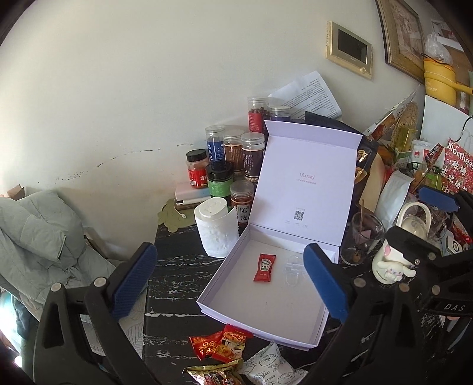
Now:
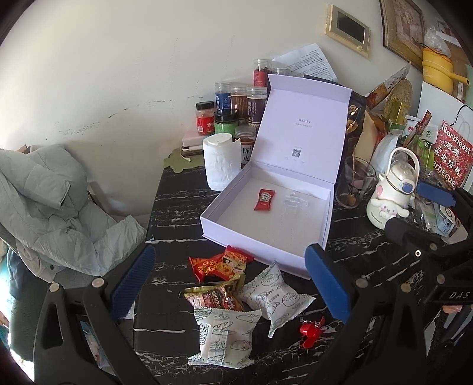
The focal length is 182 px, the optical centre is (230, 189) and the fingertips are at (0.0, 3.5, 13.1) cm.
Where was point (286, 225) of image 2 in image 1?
[287, 298]
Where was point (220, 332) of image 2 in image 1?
out of view
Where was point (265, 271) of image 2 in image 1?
[263, 349]
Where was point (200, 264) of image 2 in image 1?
[200, 343]
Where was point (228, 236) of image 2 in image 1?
[226, 319]
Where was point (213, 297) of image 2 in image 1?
[214, 378]
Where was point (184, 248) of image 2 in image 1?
[184, 324]
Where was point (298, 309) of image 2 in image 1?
[292, 383]
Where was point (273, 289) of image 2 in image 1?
[270, 370]
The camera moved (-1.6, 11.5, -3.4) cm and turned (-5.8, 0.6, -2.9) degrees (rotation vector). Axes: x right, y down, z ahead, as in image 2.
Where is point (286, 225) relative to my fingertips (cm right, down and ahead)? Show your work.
In image 1: (287, 298)
Lens distortion: too large to triangulate
Estimated depth ≈ 36.5 cm
Right of the camera ≈ 11.7 cm
Down from the camera ≈ 7.6 cm
From the fingertips = (right, down, depth) − fingertips = (11.7, 7.6, 36.5) − (0.0, 3.5, 13.1) = (11.7, 4.1, 23.4) cm
Between the fingers? no
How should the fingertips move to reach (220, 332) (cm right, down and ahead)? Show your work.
In image 1: out of view, so can't triangulate
Estimated depth ≈ 17.2 cm
Right of the camera ≈ -1.2 cm
Down from the camera ≈ 17.4 cm
From the fingertips = (right, down, depth) − fingertips = (-1.2, 17.4, 17.2) − (0.0, 3.5, 13.1) = (-1.2, 13.9, 4.1) cm
Between the fingers? no
